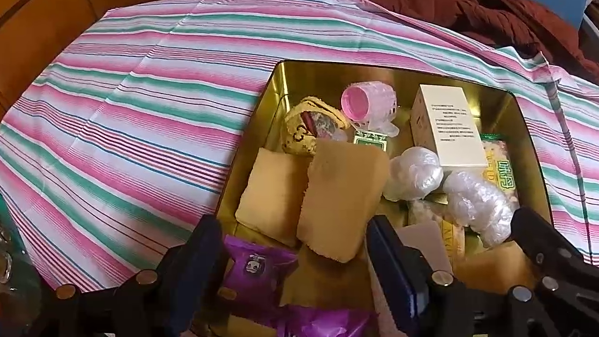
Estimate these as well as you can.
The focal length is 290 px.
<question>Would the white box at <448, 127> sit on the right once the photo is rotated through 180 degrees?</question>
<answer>No</answer>
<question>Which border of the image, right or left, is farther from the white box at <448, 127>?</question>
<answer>Left</answer>
